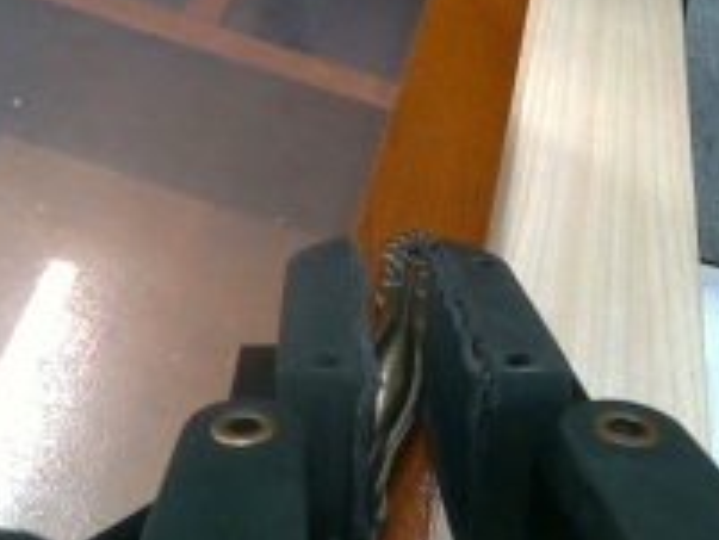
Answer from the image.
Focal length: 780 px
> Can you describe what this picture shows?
A dark two-jaw gripper holds an ornate bronze-coloured metal object above an orange-brown wooden strip, with a pale wood board on the right and a shiny tiled floor on the left.
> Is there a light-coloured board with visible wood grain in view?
Yes, there is.
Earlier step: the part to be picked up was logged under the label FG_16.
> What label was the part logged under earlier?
FG_16
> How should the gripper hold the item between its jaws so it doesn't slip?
Firmly and steadily
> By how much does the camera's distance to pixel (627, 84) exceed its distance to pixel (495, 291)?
Approx. 17.2 cm.
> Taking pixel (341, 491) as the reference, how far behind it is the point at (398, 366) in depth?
Approx. 2.3 cm.
